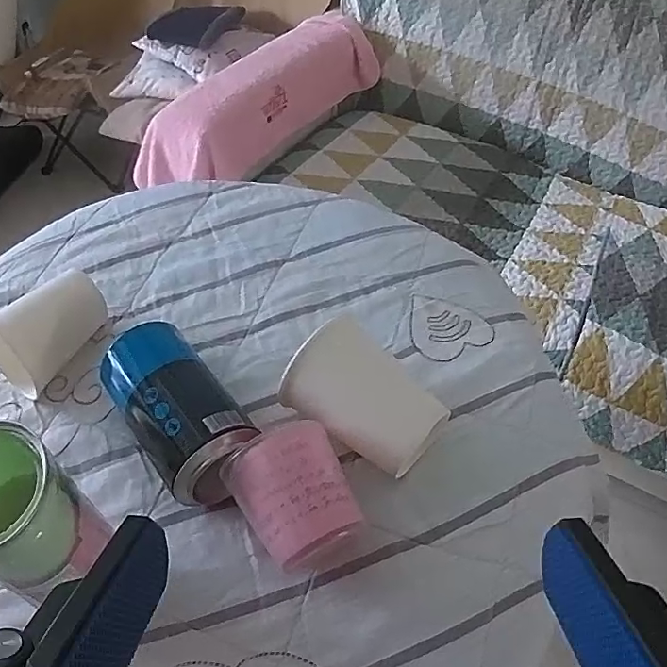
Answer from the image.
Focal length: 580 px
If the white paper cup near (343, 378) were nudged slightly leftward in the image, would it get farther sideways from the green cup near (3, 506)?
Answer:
No.
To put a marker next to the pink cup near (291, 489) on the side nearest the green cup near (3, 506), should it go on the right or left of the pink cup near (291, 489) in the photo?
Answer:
Left.
